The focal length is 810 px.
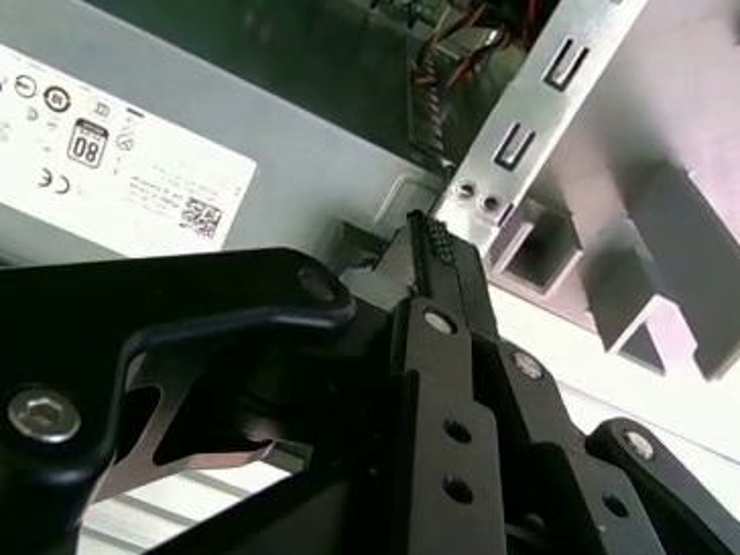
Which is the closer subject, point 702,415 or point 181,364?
point 181,364

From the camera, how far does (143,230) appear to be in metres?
0.223

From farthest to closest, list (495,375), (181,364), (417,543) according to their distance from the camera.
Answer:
(495,375) > (181,364) > (417,543)

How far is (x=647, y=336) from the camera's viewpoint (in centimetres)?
40.0

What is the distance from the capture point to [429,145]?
8.90 inches

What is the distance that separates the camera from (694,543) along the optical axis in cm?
10.4

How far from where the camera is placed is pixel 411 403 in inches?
3.86

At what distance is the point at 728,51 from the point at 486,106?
0.146 metres

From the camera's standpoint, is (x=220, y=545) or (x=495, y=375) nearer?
(x=220, y=545)

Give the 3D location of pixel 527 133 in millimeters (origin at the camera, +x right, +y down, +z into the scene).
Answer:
(37, -34, 192)

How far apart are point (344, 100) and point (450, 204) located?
0.048 m

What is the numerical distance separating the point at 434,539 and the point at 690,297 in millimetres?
245

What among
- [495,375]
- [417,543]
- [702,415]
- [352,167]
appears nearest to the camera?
[417,543]

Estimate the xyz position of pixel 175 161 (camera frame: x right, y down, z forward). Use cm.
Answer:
(-5.1, -3.0, 21.4)

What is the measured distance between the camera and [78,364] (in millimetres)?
83

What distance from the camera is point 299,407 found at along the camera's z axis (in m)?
0.113

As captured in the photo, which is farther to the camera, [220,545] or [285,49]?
[285,49]

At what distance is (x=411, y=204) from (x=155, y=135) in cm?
6.9

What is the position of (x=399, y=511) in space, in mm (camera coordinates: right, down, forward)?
(3, 23, 79)

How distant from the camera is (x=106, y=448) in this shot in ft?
0.250

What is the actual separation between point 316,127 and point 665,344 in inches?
10.87

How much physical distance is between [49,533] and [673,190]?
1.074 feet

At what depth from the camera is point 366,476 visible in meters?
0.093
